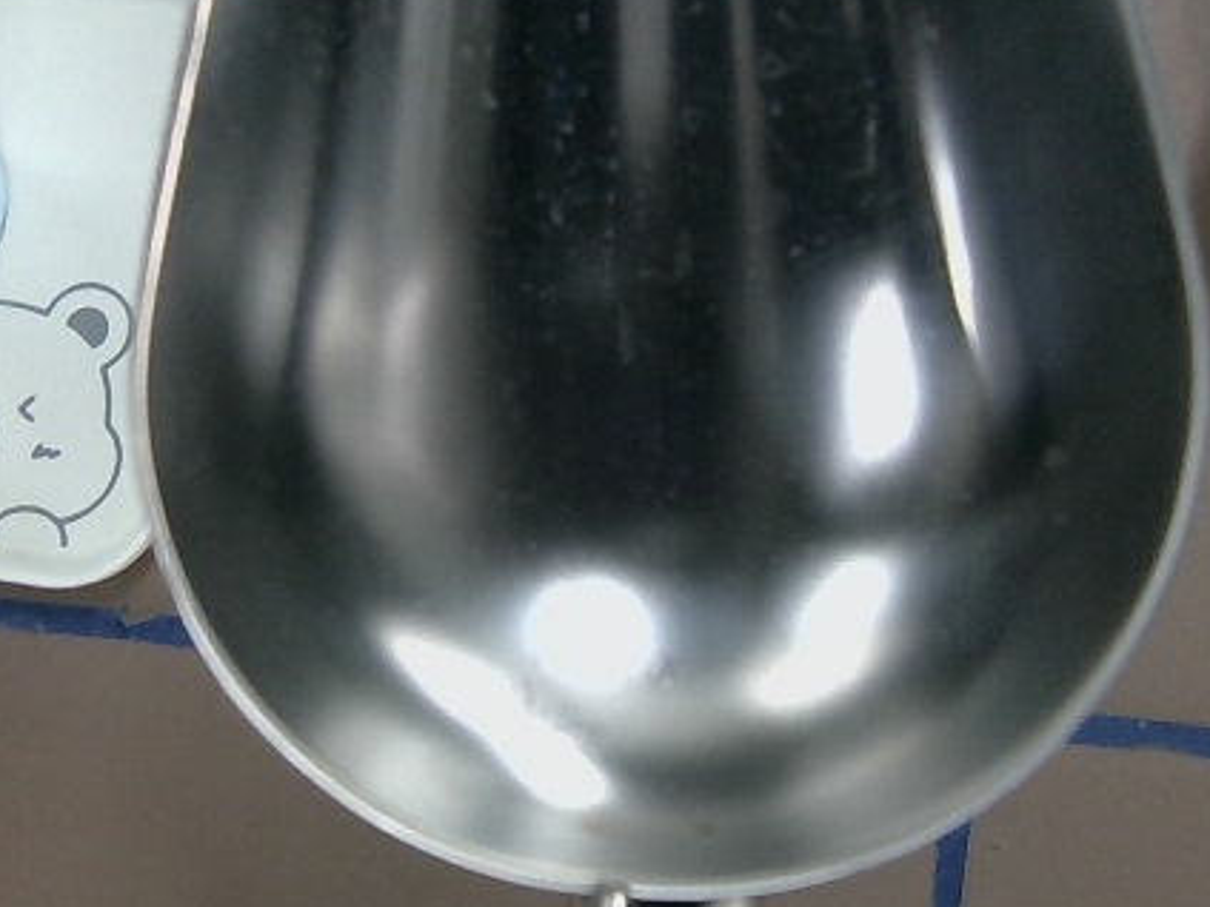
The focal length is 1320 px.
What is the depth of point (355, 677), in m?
0.152
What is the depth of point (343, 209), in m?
0.164
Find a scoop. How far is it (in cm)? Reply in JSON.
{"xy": [672, 352], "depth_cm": 16.3}
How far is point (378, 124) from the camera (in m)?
0.165
